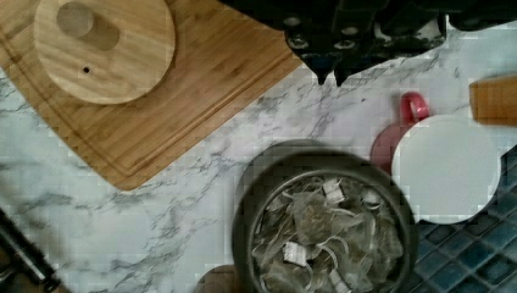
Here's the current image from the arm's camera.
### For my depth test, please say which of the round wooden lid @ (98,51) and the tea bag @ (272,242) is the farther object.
The round wooden lid.

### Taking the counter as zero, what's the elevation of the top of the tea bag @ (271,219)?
147 millimetres.

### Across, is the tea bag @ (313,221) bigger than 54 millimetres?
Nope.

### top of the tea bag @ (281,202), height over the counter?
142 millimetres.

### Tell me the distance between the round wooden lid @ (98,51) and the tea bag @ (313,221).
274 millimetres.

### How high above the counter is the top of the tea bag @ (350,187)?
140 millimetres.

